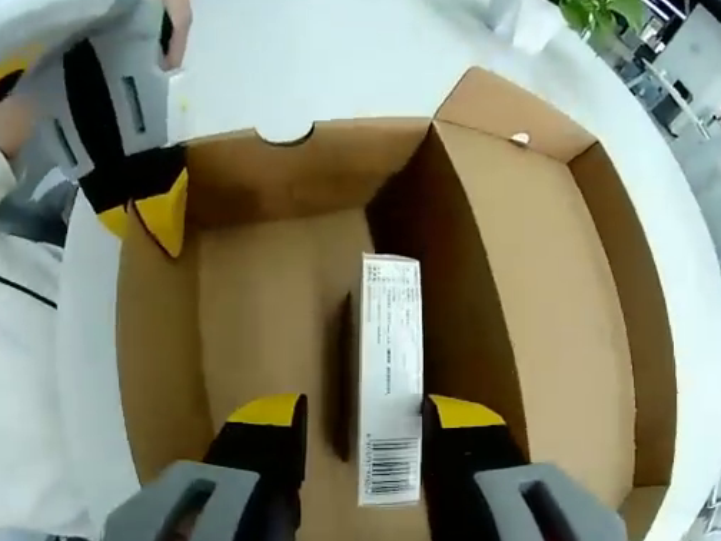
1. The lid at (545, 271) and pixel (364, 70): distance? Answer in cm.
28.3
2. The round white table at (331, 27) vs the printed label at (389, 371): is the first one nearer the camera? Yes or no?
no
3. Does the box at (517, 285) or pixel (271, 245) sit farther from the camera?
pixel (271, 245)
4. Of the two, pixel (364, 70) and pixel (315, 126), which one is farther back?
pixel (364, 70)
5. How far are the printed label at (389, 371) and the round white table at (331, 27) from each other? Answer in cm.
42.6
